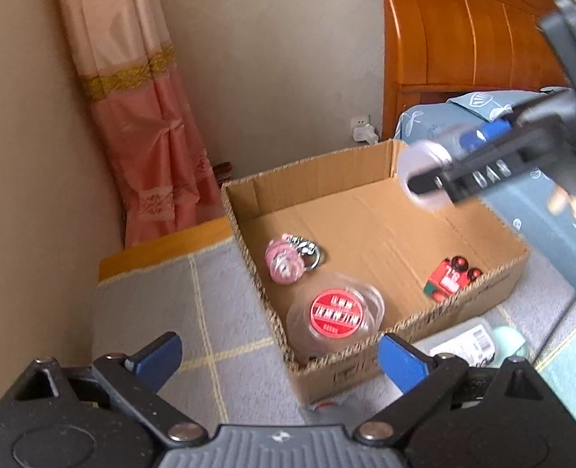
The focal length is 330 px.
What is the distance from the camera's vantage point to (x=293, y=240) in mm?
350

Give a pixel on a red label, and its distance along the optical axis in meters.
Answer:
[335, 311], 0.256 meters

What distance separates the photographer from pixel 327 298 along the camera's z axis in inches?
10.42

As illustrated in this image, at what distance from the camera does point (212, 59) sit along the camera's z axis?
2.962ft

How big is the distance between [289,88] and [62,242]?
893 millimetres

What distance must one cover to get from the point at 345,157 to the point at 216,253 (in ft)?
0.677

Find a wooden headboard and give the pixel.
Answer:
[459, 32]

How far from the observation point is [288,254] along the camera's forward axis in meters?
0.317

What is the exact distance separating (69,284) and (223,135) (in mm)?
802

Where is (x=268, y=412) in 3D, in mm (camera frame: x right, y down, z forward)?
(-16, 151, 246)

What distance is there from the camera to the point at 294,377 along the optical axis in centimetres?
19.7

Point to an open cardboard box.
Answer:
(250,246)

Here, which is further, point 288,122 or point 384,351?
point 288,122

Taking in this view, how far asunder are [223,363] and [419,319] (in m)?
0.182

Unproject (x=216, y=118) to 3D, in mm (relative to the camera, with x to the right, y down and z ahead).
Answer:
(-239, -392, 1030)

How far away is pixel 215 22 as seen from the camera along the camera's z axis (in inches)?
32.65

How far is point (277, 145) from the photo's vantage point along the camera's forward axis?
1177 millimetres

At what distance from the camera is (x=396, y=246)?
35.8cm

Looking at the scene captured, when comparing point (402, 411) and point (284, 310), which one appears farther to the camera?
point (284, 310)

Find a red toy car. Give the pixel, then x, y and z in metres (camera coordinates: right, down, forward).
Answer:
(450, 276), at (0.157, 0.039, 0.284)

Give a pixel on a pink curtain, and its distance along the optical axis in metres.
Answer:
(145,141), 0.695 metres

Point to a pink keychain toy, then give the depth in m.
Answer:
(284, 263), 0.312 m

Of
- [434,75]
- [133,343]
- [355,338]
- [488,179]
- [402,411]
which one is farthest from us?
[434,75]
